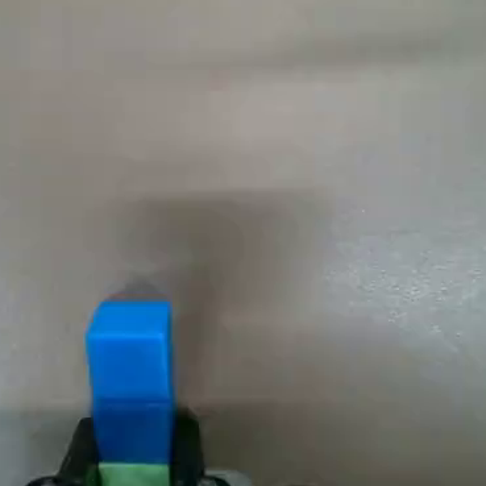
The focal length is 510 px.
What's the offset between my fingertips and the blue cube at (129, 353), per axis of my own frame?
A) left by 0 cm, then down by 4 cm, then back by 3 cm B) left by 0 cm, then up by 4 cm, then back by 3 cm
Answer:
B) left by 0 cm, then up by 4 cm, then back by 3 cm
